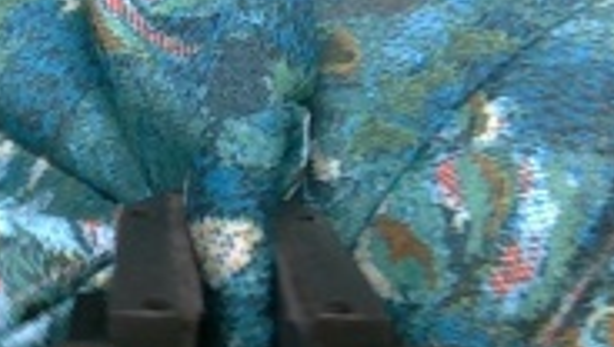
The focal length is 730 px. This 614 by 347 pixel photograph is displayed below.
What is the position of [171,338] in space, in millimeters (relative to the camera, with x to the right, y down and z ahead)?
(-14, 17, 73)

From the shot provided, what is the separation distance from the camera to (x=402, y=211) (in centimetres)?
9.4

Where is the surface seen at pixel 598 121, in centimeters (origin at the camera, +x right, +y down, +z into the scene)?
(3.3, -0.6, 9.4)

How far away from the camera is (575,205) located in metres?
0.091

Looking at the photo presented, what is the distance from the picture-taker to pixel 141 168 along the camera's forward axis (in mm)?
106

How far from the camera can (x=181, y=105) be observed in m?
0.102

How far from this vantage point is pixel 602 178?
9.2cm

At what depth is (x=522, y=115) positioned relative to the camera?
0.096 metres

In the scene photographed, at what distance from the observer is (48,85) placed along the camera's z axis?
109 millimetres

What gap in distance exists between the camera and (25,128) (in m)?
0.107

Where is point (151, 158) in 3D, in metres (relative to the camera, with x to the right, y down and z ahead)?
(-0.023, -0.002, 0.104)

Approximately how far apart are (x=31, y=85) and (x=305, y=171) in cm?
4.6

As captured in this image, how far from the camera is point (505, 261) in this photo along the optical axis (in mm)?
91

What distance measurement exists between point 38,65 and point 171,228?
0.041 m

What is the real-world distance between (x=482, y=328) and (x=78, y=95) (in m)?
0.066
